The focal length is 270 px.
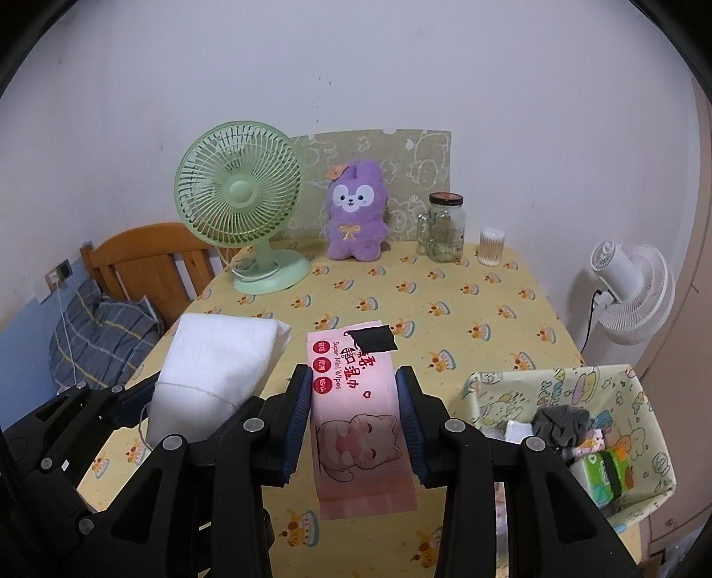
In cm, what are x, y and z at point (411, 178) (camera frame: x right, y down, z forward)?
(13.3, -28.7, 57.1)

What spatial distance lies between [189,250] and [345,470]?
2.750ft

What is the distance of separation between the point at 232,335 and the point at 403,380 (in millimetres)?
83

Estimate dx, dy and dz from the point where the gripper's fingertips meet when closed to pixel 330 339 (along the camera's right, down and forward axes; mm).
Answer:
(-12, -20, 4)

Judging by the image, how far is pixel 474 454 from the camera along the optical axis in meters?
0.06

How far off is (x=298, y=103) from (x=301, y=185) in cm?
27.0

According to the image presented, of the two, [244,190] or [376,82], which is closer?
[244,190]

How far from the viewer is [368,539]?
0.17 metres

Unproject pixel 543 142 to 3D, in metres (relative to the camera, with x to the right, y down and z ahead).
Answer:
(0.449, -0.383, 0.448)

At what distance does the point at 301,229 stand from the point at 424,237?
1.031ft

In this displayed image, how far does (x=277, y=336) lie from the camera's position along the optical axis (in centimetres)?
13.4

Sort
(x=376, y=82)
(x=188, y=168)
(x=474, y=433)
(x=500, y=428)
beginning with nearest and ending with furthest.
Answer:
(x=474, y=433), (x=500, y=428), (x=188, y=168), (x=376, y=82)

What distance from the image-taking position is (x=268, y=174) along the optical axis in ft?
1.23

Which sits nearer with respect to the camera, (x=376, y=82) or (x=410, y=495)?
(x=410, y=495)

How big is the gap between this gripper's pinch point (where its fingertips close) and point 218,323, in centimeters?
7.6

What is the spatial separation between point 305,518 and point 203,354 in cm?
18.5

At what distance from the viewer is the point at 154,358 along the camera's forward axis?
36.8 centimetres

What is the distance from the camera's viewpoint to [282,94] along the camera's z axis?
48.1cm

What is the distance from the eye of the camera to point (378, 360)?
0.12m

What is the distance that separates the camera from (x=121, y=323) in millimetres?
711

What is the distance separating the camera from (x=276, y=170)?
0.38 meters

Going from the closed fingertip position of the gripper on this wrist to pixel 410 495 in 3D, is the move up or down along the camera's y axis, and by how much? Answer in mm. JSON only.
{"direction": "down", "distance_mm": 41}

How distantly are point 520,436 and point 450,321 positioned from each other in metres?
0.23

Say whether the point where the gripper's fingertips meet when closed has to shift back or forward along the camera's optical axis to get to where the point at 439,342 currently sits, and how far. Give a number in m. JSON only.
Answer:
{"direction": "forward", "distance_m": 0.235}

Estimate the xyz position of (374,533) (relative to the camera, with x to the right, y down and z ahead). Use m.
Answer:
(0.018, 0.195, 0.174)

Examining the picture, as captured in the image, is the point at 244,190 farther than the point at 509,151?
No

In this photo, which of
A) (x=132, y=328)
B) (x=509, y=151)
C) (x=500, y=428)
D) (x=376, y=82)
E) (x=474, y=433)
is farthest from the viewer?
(x=132, y=328)
